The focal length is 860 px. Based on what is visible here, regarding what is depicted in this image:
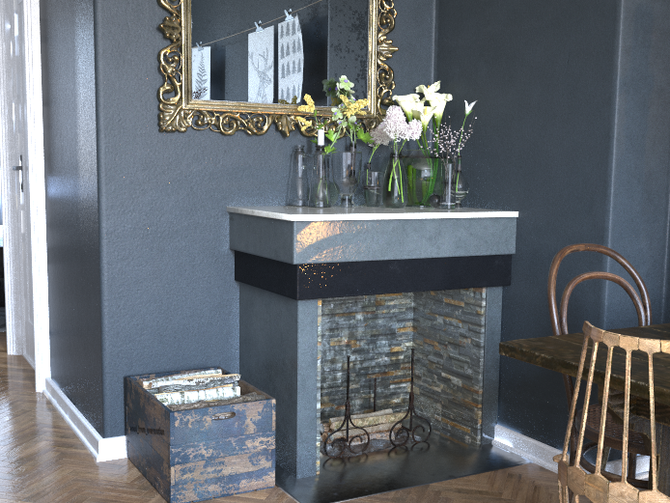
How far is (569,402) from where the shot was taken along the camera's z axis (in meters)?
2.42

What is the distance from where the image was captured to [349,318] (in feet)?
12.3

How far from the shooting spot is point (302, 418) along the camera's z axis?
3089 millimetres

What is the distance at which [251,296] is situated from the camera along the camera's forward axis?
3415 millimetres

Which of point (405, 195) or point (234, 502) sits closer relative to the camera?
point (234, 502)

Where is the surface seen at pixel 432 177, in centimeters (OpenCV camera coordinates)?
(41, -31, 355)

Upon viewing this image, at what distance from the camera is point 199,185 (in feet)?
11.2

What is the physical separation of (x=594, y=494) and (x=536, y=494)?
146cm

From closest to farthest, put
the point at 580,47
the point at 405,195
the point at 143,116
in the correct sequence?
the point at 580,47
the point at 143,116
the point at 405,195

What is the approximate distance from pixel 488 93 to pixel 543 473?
1540mm

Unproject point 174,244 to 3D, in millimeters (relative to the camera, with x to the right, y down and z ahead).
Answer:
(-630, -26, 3380)

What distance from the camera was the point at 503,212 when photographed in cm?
337

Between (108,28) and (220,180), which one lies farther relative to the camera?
(220,180)

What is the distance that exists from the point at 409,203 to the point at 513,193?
45cm

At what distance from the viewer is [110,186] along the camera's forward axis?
3.24m

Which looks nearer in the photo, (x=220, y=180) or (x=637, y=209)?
(x=637, y=209)

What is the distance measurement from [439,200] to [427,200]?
7 centimetres

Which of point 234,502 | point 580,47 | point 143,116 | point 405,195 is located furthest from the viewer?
point 405,195

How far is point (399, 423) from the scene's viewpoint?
3587 millimetres

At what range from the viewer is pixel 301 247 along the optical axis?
2.97m

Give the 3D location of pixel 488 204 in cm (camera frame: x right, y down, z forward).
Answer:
(64, -20, 356)

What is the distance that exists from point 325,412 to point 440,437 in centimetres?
51

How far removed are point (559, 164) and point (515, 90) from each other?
0.40 m
